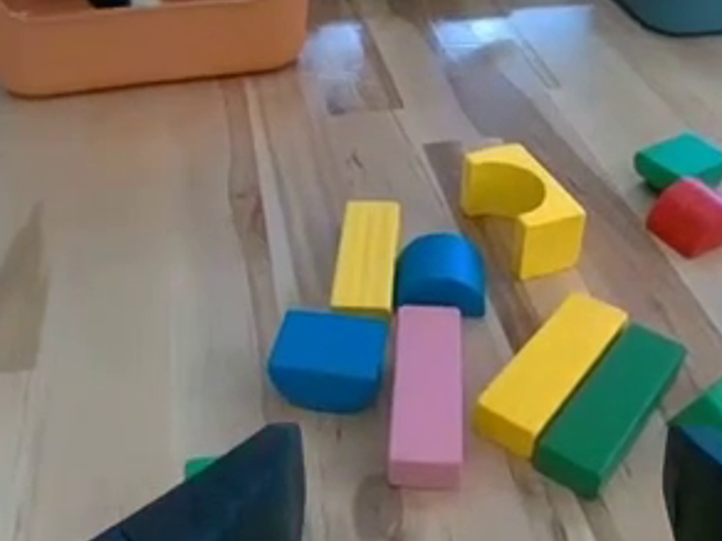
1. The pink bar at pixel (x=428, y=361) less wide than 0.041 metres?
Yep
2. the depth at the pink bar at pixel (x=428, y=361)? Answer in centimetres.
29 centimetres
